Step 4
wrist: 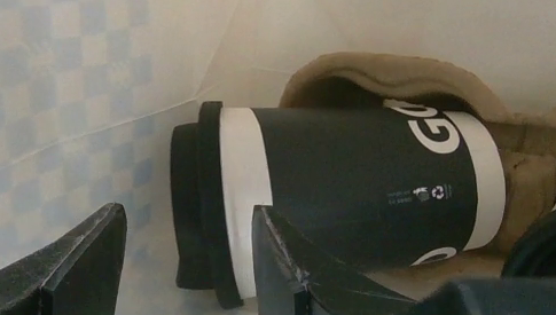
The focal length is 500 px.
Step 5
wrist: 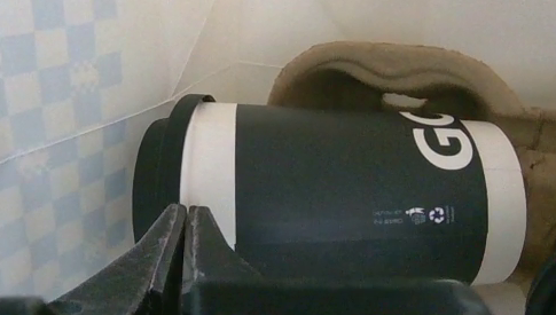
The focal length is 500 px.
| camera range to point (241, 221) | 16.3 cm |
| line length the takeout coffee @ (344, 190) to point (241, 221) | 3.6 cm |
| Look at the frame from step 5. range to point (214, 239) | 11.0 cm |
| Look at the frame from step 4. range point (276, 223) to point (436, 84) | 14.9 cm |
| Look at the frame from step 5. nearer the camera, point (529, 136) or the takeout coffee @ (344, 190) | the takeout coffee @ (344, 190) |
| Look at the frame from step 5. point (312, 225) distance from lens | 16.7 cm |
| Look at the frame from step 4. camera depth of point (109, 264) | 11.9 cm |
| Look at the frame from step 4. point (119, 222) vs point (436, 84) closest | point (119, 222) |
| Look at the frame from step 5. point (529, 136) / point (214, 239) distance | 13.9 cm |
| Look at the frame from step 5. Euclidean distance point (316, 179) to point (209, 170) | 3.6 cm |
